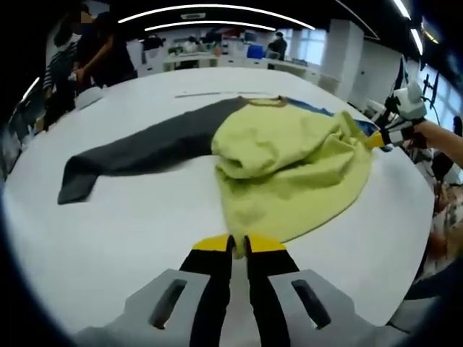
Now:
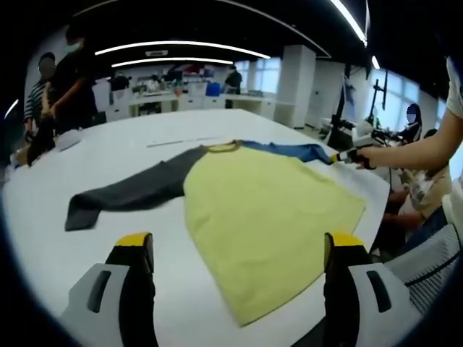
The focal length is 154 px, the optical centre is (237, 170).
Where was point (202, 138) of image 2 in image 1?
[241, 92]
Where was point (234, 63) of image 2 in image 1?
[276, 30]
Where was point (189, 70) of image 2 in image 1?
[229, 33]
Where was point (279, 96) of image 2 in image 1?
[324, 69]
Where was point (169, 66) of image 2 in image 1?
[207, 29]
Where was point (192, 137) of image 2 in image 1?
[229, 90]
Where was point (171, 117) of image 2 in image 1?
[208, 71]
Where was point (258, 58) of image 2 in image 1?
[303, 28]
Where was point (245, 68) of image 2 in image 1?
[289, 36]
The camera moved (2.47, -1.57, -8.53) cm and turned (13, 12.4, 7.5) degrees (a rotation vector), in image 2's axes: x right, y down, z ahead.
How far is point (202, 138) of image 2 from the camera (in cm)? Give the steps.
In image 1: (241, 92)
Lens distortion: too large to triangulate
Depth ≈ 54.8 cm
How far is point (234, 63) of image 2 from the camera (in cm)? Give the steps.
In image 1: (276, 30)
Lens distortion: too large to triangulate
Depth ≈ 486.0 cm
